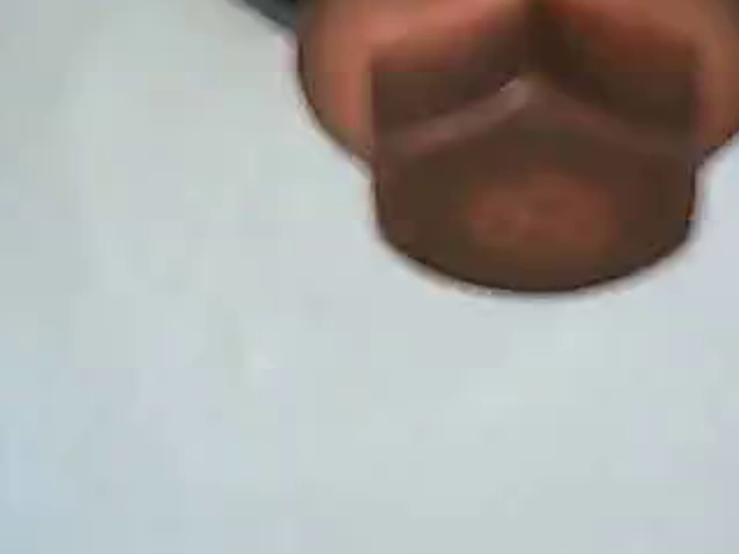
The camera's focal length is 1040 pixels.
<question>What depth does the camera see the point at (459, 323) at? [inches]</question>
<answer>about 10.4 in</answer>
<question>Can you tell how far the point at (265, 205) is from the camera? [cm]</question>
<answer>about 26.1 cm</answer>
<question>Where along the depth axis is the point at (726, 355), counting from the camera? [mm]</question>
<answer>about 262 mm</answer>
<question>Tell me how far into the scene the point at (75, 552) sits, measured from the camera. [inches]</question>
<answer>about 10.7 in</answer>
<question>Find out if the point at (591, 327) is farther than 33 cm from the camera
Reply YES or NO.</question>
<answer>NO</answer>
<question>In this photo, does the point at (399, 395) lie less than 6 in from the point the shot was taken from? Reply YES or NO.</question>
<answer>NO</answer>
